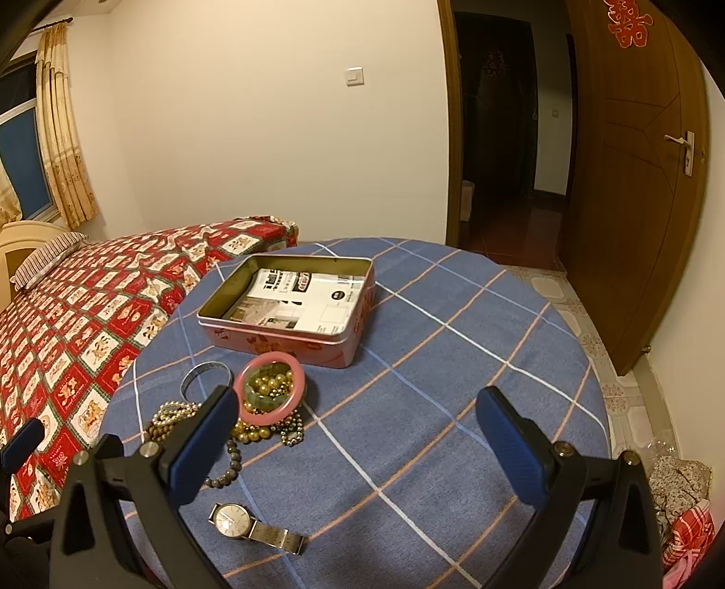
Does the camera see the spot at pixel (x=500, y=169) at a greater distance than the spot at pixel (x=555, y=445)? Yes or no? Answer: yes
Does the camera see the spot at pixel (x=213, y=211) at a greater distance than the spot at pixel (x=508, y=209)? Yes or no? Answer: no
Does the camera see the spot at pixel (x=218, y=86) at a greater distance than the spot at pixel (x=481, y=455)? Yes or no? Answer: yes
What is the distance between the camera and the spot at pixel (x=309, y=241)? Roughly is fine. Answer: 1.7 m
